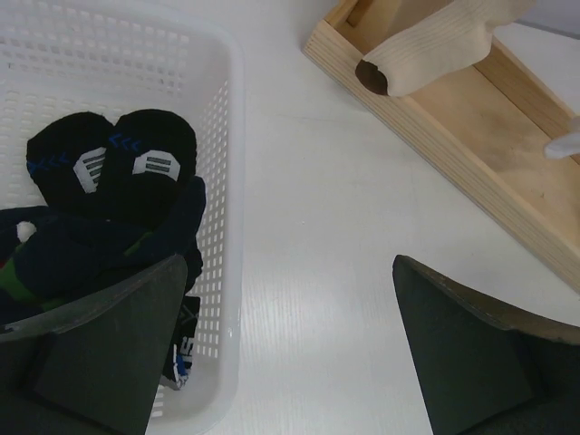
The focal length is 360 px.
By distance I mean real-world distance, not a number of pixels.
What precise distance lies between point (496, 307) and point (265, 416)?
325mm

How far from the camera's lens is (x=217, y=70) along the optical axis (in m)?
0.34

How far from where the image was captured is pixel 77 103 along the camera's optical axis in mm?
361

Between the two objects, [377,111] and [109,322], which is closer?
[109,322]

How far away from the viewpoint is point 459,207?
506mm

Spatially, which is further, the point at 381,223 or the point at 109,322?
the point at 381,223

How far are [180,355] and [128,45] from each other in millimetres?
283

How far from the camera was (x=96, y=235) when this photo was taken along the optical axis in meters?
0.30

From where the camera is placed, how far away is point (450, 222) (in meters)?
0.49

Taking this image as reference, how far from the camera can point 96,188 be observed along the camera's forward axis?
334 millimetres

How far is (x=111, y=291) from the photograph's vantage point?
10.3 centimetres

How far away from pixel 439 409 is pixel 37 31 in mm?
402

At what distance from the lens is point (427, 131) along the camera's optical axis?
1.537 feet

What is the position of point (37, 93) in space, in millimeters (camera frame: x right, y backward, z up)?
(-253, -349, 129)

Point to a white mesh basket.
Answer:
(231, 136)

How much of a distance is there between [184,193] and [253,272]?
0.13 meters

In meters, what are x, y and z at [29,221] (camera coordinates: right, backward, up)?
(-0.224, -0.300, 0.001)

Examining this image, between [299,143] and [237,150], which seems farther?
[299,143]
